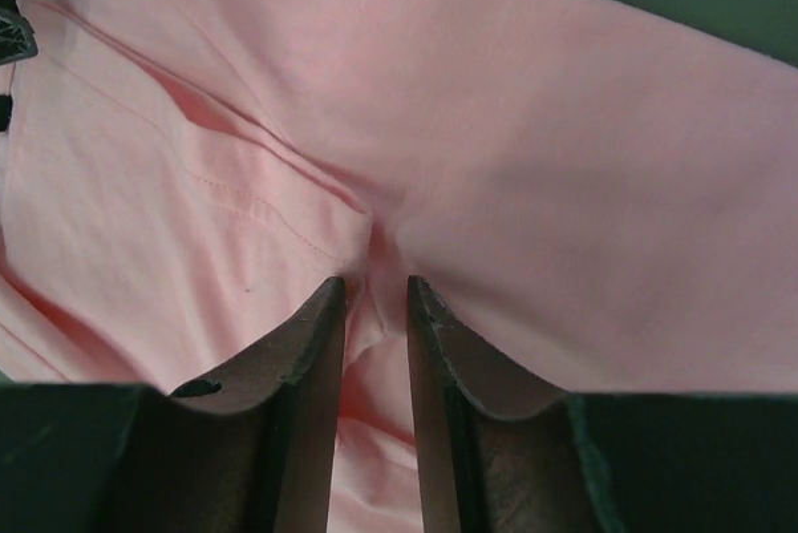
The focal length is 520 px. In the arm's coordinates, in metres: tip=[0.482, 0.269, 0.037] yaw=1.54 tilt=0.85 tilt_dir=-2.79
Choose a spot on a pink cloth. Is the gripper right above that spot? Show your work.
Pink cloth: pixel (283, 93)
Going straight down, the gripper lands at: (383, 284)
Error right in the image ≈ -0.033 m
Error up in the image ≈ 0.057 m
Image right, in the arm's axes = (cos(yaw), sin(yaw)) = (cos(1.54), sin(1.54)) = (0.031, 1.000)
Image up, in the arm's axes = (-sin(yaw), cos(yaw)) = (-1.000, 0.031)
Move = error right * image right + error up * image up = -0.033 * (0.031, 1.000) + 0.057 * (-1.000, 0.031) = (-0.058, -0.031) m
Goal = tip + move = (0.482, 0.269) + (-0.058, -0.031) = (0.424, 0.238) m
Length of the move = sqrt((-0.058)^2 + (-0.031)^2) = 0.066 m
Lined up (within 0.02 m)? 0.066 >= 0.02, so no
